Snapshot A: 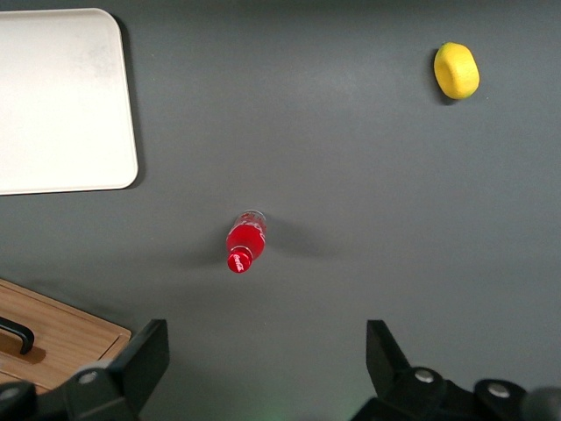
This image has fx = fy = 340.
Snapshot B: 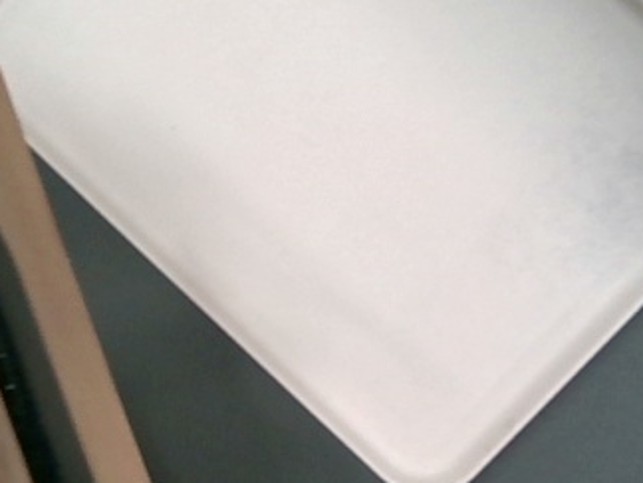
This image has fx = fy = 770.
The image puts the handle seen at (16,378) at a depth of 173 mm.
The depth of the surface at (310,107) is 417 mm.
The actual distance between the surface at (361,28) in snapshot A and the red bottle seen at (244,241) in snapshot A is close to 377 mm.
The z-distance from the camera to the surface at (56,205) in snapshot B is 440 mm.
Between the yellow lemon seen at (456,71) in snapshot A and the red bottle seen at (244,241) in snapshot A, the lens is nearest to the red bottle.
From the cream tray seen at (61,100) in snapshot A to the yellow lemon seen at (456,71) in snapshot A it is 605 mm.
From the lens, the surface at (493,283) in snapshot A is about 605 mm away.
